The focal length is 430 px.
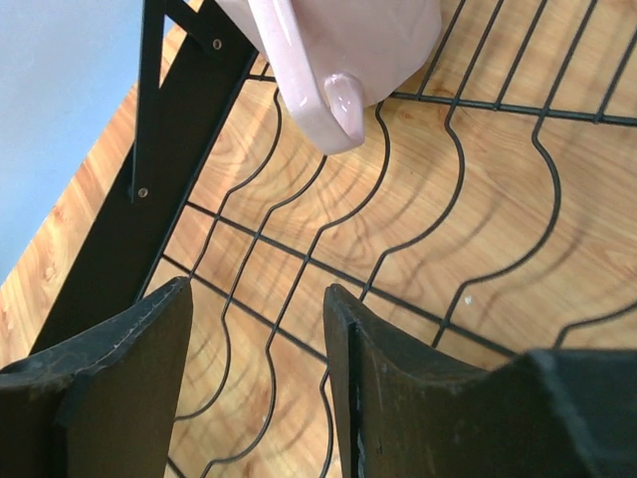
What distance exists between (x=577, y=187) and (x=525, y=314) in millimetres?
55

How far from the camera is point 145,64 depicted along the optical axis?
0.758ft

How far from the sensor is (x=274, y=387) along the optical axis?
0.226 metres

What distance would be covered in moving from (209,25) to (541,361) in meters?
0.271

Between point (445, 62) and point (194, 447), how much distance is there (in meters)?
0.254

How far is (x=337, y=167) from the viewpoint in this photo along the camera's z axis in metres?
0.245

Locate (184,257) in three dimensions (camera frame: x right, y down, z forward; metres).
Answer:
(-0.093, 0.013, 0.289)

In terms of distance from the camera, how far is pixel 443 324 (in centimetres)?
19.3

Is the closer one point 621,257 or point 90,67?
point 621,257

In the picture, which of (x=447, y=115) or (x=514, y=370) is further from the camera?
(x=447, y=115)

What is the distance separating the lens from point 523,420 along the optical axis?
35 mm

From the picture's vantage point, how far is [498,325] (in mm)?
183

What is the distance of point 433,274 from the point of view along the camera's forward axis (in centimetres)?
20.2

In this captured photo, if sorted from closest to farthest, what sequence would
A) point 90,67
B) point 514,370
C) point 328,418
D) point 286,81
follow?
point 514,370
point 286,81
point 328,418
point 90,67

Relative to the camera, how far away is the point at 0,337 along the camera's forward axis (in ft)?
1.301

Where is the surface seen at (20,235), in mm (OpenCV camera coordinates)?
(-348, -4, 462)

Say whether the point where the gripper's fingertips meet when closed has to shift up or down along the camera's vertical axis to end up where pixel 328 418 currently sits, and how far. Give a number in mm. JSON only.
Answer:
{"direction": "down", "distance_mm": 68}

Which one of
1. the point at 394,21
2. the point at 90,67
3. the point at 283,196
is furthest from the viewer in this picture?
the point at 90,67

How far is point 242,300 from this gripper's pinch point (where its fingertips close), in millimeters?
110

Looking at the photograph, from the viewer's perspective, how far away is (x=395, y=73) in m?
0.200

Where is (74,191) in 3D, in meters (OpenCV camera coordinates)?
(-0.242, -0.047, 0.398)

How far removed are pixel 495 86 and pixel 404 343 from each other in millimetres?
167

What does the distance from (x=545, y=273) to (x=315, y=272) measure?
0.351ft

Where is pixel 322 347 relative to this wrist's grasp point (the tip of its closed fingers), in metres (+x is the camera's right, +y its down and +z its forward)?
(0.024, 0.038, 0.071)

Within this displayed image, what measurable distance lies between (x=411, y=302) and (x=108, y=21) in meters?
0.394

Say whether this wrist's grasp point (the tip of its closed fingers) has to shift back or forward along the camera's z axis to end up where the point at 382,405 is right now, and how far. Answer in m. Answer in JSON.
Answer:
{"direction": "back", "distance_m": 0.085}

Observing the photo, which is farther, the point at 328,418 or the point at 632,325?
the point at 328,418
